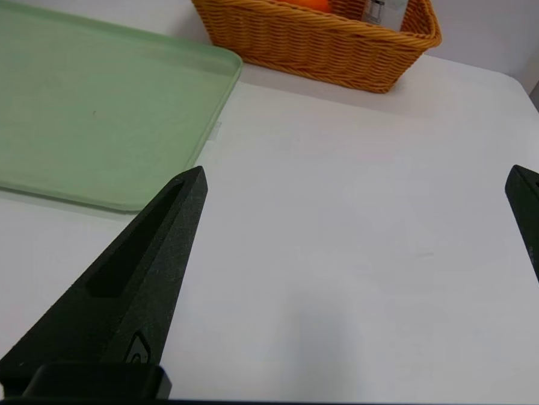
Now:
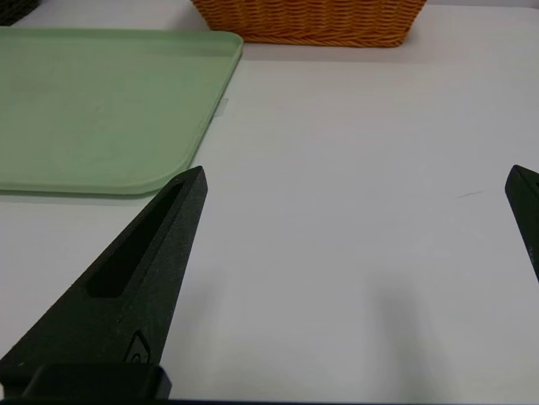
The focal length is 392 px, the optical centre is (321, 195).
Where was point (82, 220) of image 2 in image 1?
[75, 228]
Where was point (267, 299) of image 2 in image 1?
[241, 329]
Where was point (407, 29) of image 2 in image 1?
[395, 80]
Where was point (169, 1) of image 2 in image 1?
out of view
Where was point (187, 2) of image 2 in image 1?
[190, 8]
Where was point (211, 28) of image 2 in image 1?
[213, 43]
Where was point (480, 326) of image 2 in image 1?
[414, 375]
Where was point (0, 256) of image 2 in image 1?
out of view
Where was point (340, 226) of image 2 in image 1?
[310, 269]
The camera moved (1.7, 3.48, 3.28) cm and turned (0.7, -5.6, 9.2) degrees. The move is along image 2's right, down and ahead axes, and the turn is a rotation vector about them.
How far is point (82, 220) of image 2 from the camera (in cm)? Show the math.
Same point in image 1: (75, 228)
Lens distortion: small
With the camera's turn undone = (75, 228) rotated by (-0.7, 5.6, -9.2) degrees = (133, 265)
Parallax in x = 133 - 82 = 51 px
Pixels from centre = 133 - 321 = -188 px
Depth = (focal length · move right - pixels from centre · move ahead) / parallax = (392 · 1.7 - (-188) · 3.28) / 51 = (666.4 - (-616.64)) / 51 = 1283.04 / 51 = 25.2 cm
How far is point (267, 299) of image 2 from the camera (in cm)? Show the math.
Same point in image 1: (241, 329)
Lens distortion: small
With the camera's turn undone = (241, 329) rotated by (-0.7, 5.6, -9.2) degrees = (302, 341)
Parallax in y = 341 - 299 = 42 px
Pixels from centre = 341 - 195 = 146 px
Depth = (focal length · move down - pixels from centre · move ahead) / parallax = (392 · 3.48 - 146 · 3.28) / 42 = (1364.16 - 478.88) / 42 = 885.28 / 42 = 21.1 cm
